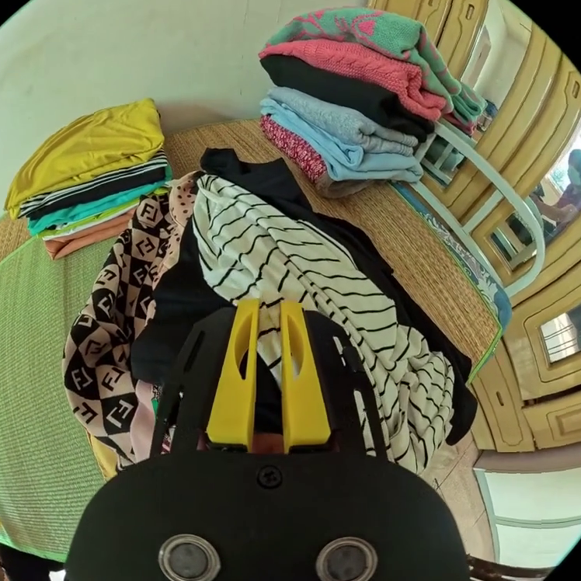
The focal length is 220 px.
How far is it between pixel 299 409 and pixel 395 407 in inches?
5.80

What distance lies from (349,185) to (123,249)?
18.25 inches

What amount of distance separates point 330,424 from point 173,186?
1.158 feet

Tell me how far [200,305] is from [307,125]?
1.516ft

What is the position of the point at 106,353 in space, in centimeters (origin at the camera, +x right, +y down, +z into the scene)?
(-19.2, 6.4, 17.0)

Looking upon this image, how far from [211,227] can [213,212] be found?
3.0cm

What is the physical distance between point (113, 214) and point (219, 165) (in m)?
0.227

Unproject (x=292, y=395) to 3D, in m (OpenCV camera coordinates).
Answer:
(0.001, 0.036, 0.069)

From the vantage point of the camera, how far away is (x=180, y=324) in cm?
16.2

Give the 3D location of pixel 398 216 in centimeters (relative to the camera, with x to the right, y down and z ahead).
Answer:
(27.4, -18.7, 50.2)

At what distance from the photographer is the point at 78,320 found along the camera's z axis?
14.5 centimetres

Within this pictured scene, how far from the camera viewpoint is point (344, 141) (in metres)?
0.381

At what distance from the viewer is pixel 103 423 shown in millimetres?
116

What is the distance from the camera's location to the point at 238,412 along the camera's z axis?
61 mm

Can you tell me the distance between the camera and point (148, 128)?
27.7cm

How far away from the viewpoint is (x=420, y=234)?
0.485 metres

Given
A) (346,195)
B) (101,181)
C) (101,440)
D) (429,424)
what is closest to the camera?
(101,440)

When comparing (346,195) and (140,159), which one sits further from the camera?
(346,195)

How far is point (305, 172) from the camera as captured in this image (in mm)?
462

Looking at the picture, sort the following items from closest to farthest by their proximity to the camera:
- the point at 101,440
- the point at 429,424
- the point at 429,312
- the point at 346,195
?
the point at 101,440, the point at 429,424, the point at 429,312, the point at 346,195

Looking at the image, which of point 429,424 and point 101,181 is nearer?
point 429,424

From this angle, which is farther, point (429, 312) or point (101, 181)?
point (429, 312)

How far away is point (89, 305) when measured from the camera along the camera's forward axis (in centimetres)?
16.1
